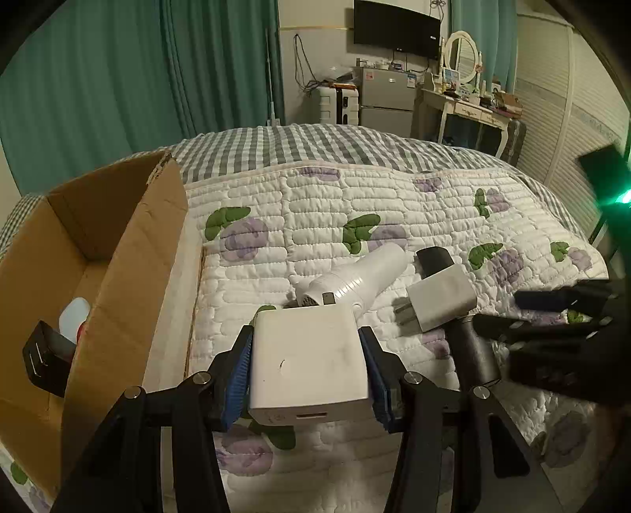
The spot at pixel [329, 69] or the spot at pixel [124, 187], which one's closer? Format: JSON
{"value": "spot at pixel [124, 187]"}
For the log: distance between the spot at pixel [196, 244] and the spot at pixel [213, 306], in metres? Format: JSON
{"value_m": 0.054}
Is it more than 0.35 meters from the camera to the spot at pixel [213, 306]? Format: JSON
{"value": false}
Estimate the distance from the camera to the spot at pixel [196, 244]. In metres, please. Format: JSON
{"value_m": 0.190}
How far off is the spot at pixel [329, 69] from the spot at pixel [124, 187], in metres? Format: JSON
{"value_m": 1.660}
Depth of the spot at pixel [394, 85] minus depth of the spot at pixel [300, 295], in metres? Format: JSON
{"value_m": 1.029}
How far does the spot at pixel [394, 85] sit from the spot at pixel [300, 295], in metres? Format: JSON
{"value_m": 1.745}
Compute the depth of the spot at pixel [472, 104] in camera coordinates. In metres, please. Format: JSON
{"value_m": 1.153}
